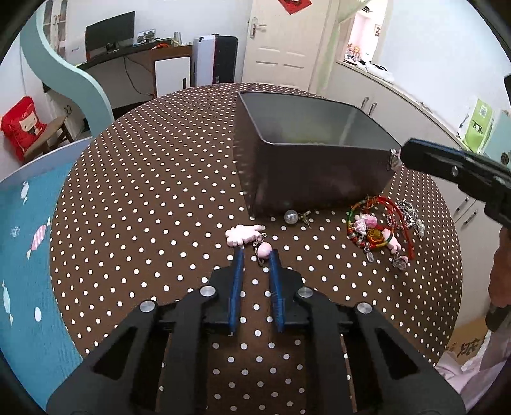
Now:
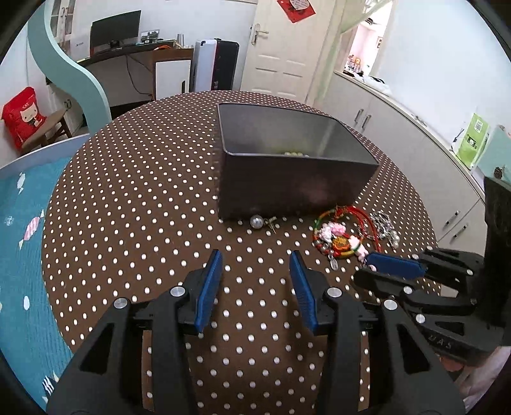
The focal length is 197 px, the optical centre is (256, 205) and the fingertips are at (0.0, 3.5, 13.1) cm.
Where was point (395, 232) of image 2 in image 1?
[420, 220]
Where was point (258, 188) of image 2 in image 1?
[293, 178]
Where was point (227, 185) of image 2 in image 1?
[262, 178]
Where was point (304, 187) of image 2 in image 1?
[334, 177]
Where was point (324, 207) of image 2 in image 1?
[354, 198]
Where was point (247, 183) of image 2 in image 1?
[281, 172]
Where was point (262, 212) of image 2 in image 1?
[295, 206]
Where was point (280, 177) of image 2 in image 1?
[315, 165]
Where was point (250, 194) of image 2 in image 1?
[285, 187]
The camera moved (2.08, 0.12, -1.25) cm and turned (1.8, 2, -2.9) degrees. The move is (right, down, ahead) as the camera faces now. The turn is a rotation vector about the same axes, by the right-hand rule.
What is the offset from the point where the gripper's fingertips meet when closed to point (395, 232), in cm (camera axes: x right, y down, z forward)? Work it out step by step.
Same point in image 1: (420, 220)
Lens distortion: too large to triangulate
Depth ≈ 18.8 cm
Right of the camera ≈ 16.5 cm
Down from the camera ≈ 3.2 cm
Offset = (right, down, depth) - fingertips = (16.5, 3.2, 18.8) - (0.0, 3.5, 13.1) = (16.5, -0.3, 5.7) cm
Between the fingers? no
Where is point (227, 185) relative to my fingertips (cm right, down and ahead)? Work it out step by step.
Same point in image 1: (262, 178)
Lens distortion: small
Without the rotation = (262, 178) rotated by (-1.8, -2, 2.9) degrees = (256, 184)
Shift in x = 256 - 227 = 29 px
Pixels from centre = 256 - 256 = 0 px
Depth = (focal length · move right - pixels from centre · move ahead) / shift = (197 · 2.08 - 0 · (-1.25)) / 29 = (409.76 - 0) / 29 = 409.76 / 29 = 14.1 cm
Right of the camera = (x - centre x) · depth / focal length = (227 - 256) · 14.1 / 197 = -2.1 cm
Down from the camera = (y - centre y) · depth / focal length = (185 - 205) · 14.1 / 197 = -1.4 cm
Offset = (right, down, depth) - fingertips = (-2.1, -1.4, 14.1) - (0.0, 3.5, 13.1) = (-2.1, -4.9, 1.0) cm
Between the fingers? no
